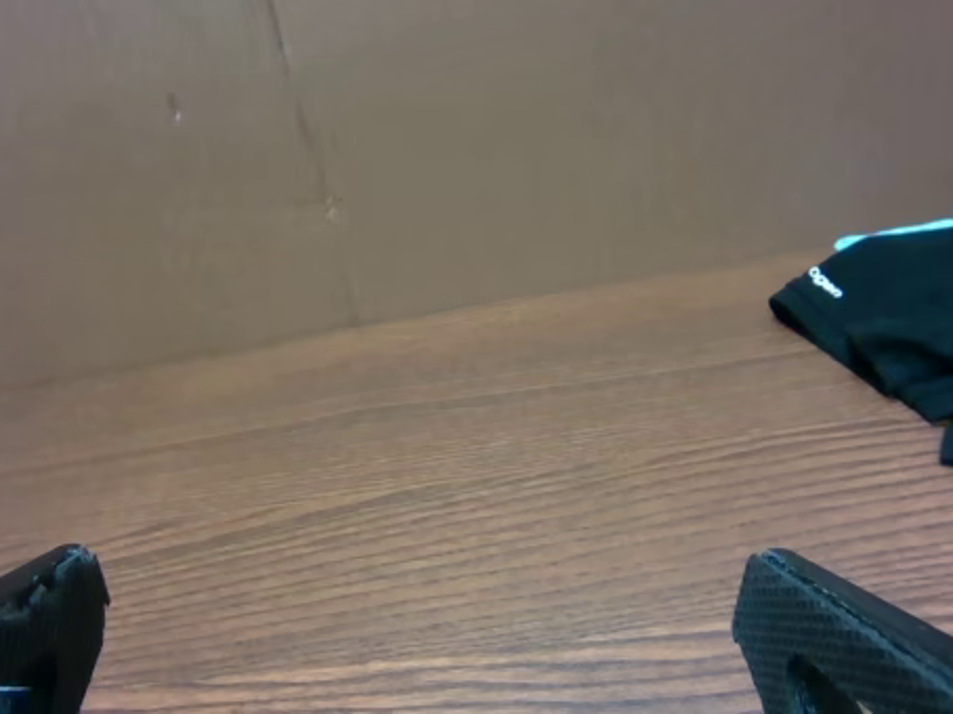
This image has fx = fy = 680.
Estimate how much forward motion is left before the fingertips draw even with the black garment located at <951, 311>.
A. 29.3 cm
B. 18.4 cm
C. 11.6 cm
A
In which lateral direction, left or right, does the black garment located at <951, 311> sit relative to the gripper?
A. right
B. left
A
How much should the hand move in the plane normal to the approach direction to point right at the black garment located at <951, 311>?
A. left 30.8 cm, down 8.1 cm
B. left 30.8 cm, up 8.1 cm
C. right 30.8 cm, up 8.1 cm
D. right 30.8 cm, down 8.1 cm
D
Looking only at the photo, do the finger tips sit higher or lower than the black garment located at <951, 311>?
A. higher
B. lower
B
